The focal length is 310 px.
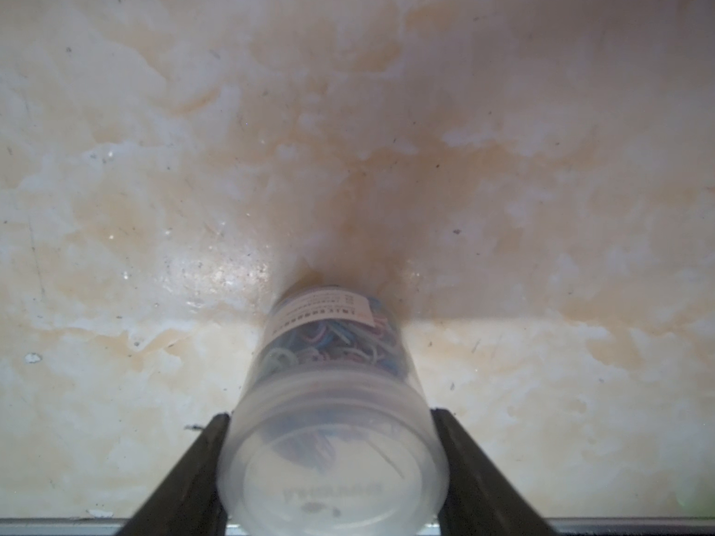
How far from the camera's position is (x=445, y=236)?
0.398 feet

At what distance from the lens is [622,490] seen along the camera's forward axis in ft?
0.64

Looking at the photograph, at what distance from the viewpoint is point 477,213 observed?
11.9 centimetres

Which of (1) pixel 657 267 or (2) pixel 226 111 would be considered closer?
(2) pixel 226 111

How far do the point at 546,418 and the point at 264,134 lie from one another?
0.17 meters

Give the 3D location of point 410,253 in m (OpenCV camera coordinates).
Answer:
(0.020, -0.006, 0.123)

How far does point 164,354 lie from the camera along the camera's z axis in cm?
13.1

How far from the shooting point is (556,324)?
0.14 m

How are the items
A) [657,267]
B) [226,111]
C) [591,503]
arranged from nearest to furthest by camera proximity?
[226,111]
[657,267]
[591,503]

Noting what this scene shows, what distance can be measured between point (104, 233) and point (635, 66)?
0.19 m

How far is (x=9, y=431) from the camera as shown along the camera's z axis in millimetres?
140

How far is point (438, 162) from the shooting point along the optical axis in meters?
0.11

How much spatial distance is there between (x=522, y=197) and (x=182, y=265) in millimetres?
130

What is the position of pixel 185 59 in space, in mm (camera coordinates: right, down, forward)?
(-54, -61, 92)

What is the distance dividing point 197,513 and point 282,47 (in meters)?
0.12

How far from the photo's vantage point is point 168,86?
0.09m

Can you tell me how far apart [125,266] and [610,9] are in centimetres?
18.2

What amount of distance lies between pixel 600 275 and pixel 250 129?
143 mm

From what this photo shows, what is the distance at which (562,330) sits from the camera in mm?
142

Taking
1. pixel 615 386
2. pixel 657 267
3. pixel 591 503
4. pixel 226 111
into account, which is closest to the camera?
pixel 226 111

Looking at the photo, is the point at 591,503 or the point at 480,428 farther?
the point at 591,503

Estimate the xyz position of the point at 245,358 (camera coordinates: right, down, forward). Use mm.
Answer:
(-50, 37, 135)

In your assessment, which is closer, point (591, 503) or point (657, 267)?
point (657, 267)
